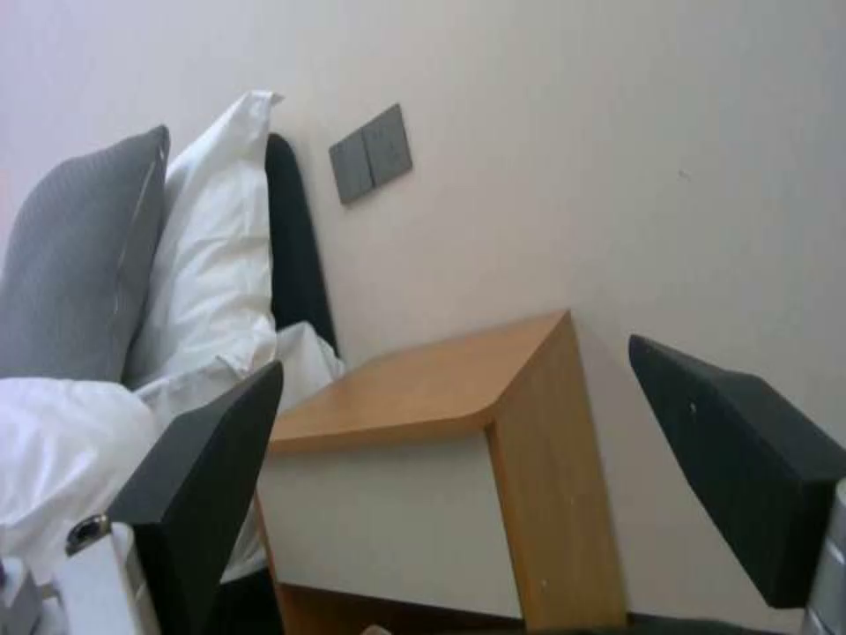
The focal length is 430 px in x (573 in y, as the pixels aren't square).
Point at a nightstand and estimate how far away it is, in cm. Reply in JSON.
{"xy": [436, 481], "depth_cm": 43.0}
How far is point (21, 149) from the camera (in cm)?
157.8
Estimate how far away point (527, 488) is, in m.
0.431
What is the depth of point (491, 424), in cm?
39.2
